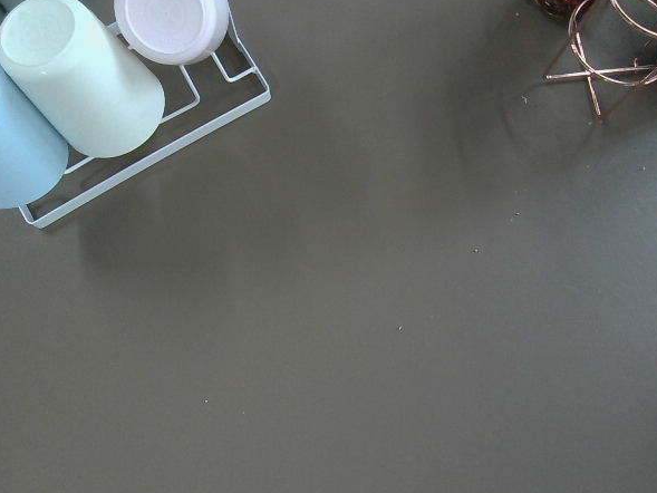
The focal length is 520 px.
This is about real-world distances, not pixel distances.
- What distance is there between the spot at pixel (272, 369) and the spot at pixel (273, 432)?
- 0.047 meters
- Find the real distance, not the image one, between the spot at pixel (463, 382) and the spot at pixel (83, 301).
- 0.312 meters
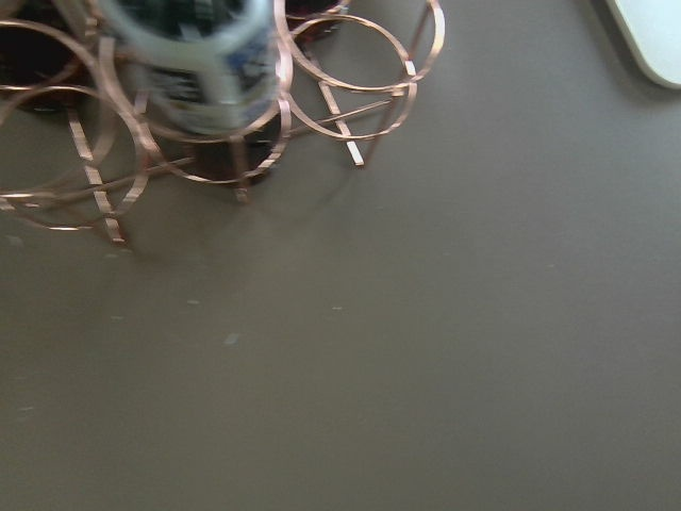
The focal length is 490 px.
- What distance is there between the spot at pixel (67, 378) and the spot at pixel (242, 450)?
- 0.113 meters
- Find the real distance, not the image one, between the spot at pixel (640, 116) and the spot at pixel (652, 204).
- 0.073 meters
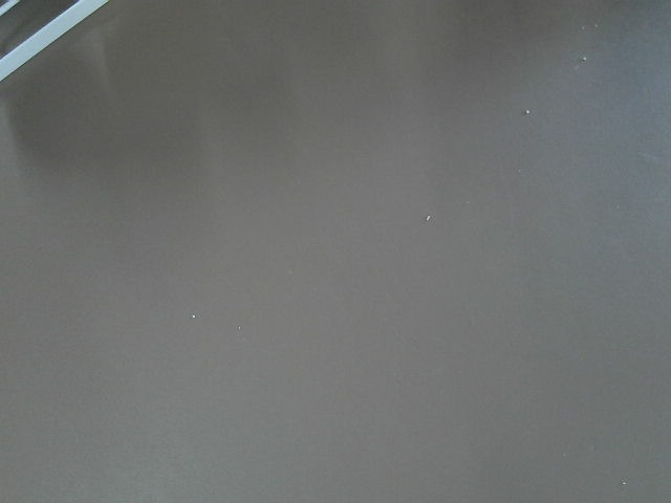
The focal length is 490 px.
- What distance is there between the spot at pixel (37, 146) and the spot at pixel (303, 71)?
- 0.177 meters
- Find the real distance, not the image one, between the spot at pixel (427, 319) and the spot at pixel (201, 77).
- 0.210 meters
